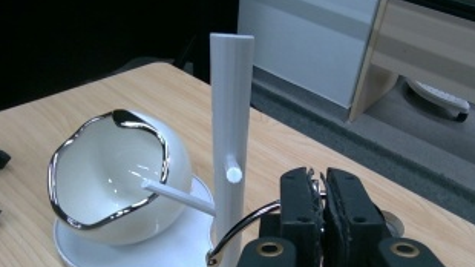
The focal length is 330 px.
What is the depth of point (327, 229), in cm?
9.3
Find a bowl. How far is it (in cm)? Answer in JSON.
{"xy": [124, 149], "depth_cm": 36.5}
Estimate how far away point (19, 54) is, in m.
1.08
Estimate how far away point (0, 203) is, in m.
0.38
